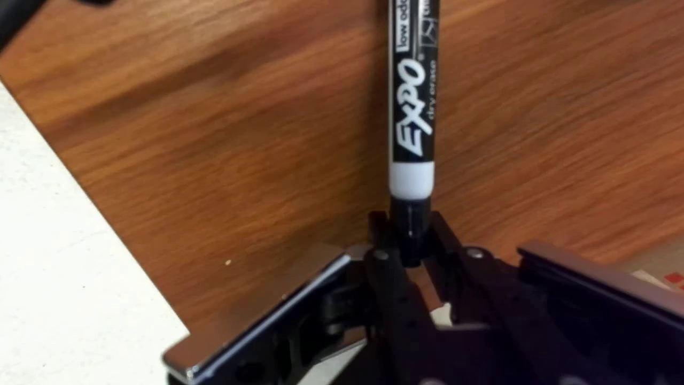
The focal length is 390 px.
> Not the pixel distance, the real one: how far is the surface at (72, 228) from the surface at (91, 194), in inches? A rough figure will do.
Roughly 34 in
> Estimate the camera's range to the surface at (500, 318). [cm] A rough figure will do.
Roughly 9 cm
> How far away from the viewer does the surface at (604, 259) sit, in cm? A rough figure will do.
Roughly 20 cm
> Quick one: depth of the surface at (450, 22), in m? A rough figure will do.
Roughly 0.15 m
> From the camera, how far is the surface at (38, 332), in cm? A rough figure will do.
Roughly 96 cm
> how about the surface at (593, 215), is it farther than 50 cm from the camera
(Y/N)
N
